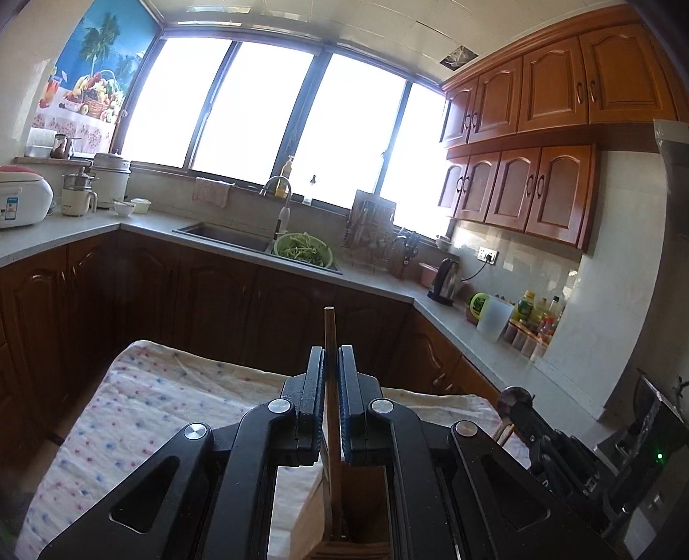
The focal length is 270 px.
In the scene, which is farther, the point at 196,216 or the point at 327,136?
the point at 327,136

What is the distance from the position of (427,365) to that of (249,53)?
2243 millimetres

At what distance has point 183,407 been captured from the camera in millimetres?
312

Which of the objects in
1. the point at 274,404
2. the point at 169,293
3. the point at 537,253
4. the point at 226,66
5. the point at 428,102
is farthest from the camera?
the point at 428,102

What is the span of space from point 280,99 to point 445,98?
117.7 cm

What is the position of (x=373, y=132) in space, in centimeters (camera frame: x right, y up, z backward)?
(21.1, 102.6, -171.5)

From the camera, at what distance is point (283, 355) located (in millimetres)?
1223

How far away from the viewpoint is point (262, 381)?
424mm

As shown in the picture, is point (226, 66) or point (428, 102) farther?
point (428, 102)

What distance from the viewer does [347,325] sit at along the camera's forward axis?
4.040 ft

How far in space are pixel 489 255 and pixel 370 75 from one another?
1.501 meters

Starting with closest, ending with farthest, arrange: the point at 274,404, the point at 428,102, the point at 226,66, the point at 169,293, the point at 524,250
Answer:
1. the point at 274,404
2. the point at 169,293
3. the point at 524,250
4. the point at 226,66
5. the point at 428,102

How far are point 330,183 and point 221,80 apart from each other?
3.692ft

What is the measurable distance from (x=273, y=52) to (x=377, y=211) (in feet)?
4.705

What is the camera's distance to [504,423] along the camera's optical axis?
0.614 feet

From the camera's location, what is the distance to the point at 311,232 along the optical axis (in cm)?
160.7

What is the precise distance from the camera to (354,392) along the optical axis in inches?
3.39

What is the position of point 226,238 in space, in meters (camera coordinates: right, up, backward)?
(-0.629, 0.225, -1.364)

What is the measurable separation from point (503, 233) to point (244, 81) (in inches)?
77.90

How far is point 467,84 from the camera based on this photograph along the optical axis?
131.3cm

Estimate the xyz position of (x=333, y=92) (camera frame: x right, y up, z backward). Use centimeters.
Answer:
(-5.9, 130.8, -159.0)

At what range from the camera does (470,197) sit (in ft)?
4.611

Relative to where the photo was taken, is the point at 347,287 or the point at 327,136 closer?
the point at 347,287
